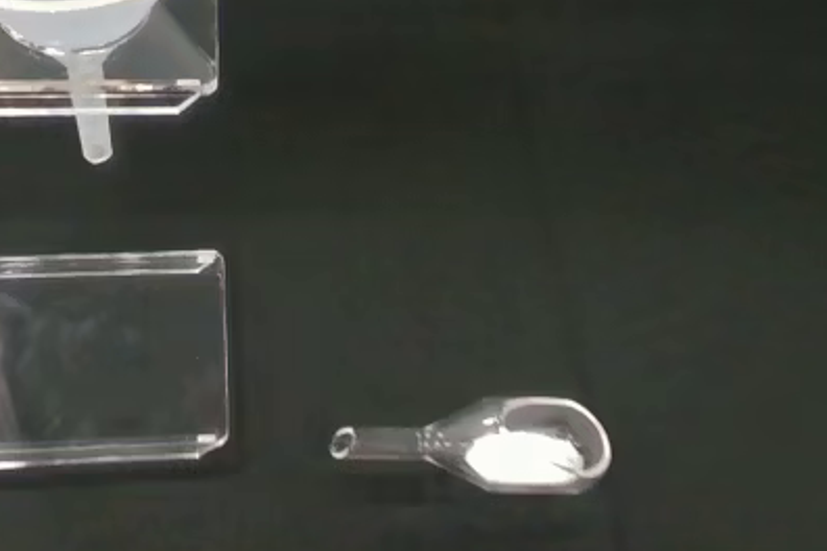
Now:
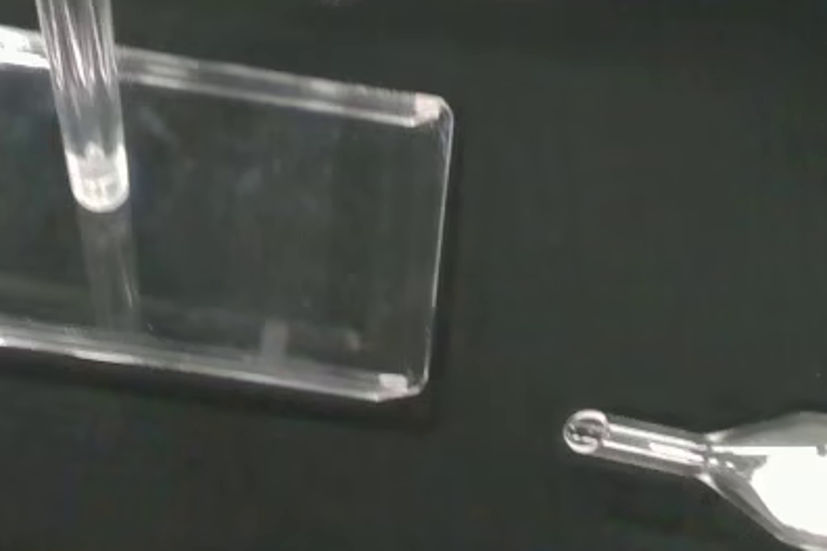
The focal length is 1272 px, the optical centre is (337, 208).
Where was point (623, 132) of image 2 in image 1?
[348, 251]
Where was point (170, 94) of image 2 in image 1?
[22, 282]
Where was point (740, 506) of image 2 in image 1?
[456, 472]
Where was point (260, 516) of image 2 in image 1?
[123, 547]
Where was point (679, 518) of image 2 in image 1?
[420, 492]
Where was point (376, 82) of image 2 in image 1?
[169, 248]
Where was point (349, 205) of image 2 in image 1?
[161, 332]
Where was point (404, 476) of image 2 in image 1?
[223, 502]
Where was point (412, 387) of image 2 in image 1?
[219, 440]
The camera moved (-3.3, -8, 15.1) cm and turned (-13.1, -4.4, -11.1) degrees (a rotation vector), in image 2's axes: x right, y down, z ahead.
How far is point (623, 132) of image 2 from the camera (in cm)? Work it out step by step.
Same point in image 1: (348, 251)
Lens distortion: small
Corrected for the turn = (348, 251) rotated by (13.1, 4.4, 11.1) degrees = (467, -31)
Parallax in y = -31 - 132 = -163 px
Pixels from centre = -31 - 208 = -239 px
Depth = (focal length * move down - pixels from centre * move ahead) / parallax = (1272 * (-8) - (-239) * 15.1) / (-163) = (-10176 - (-3608.9)) / (-163) = -6567.1 / (-163) = 40.3 cm
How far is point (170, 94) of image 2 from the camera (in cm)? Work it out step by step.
Same point in image 1: (22, 282)
Lens distortion: small
Corrected for the turn = (22, 282) rotated by (13.1, 4.4, 11.1) degrees = (139, -61)
Parallax in y = -61 - 94 = -155 px
Pixels from centre = -61 - 208 = -269 px
Depth = (focal length * move down - pixels from centre * move ahead) / parallax = (1272 * (-8) - (-269) * 15.1) / (-155) = (-10176 - (-4061.9)) / (-155) = -6114.1 / (-155) = 39.4 cm
